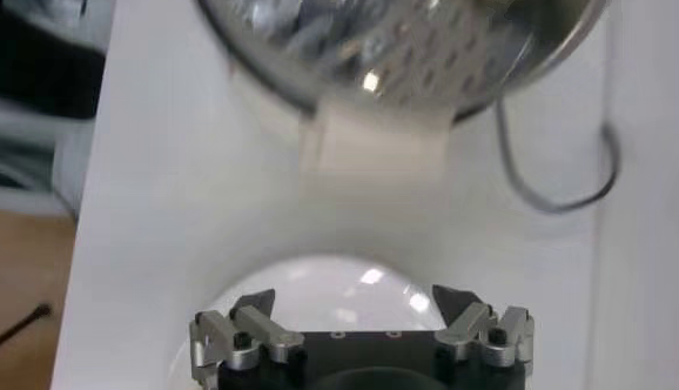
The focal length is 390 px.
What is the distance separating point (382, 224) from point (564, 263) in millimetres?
236

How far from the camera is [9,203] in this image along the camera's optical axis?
83.1 centimetres

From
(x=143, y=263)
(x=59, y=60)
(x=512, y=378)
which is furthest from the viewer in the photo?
(x=59, y=60)

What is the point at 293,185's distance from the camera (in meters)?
0.42

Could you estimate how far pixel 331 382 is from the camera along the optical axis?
0.433 ft

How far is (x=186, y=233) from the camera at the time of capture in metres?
0.40

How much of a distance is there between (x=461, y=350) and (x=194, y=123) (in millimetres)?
357

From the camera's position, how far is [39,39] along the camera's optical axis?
2.433 feet

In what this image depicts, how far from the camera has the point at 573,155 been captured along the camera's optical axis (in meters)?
0.48

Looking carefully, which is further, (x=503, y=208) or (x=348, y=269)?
(x=503, y=208)

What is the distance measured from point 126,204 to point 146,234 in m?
0.04

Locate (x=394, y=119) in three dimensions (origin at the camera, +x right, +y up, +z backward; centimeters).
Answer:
(3.3, 4.5, -23.3)

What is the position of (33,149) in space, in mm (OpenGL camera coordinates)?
(-697, 103, -874)

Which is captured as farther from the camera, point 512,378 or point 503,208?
point 503,208

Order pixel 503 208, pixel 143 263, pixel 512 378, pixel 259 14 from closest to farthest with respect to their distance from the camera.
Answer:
pixel 512 378 < pixel 259 14 < pixel 143 263 < pixel 503 208

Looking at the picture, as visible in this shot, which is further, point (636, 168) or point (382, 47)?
point (636, 168)

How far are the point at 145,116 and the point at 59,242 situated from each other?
32.44 inches

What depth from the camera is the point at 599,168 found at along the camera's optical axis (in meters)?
0.49

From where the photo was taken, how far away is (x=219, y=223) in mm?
405

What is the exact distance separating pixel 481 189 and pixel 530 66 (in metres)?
0.20

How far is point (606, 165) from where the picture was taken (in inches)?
19.25

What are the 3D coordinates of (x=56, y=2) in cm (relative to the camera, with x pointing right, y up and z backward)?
(-67.1, 45.5, -92.3)

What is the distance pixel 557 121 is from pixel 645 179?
14.3cm
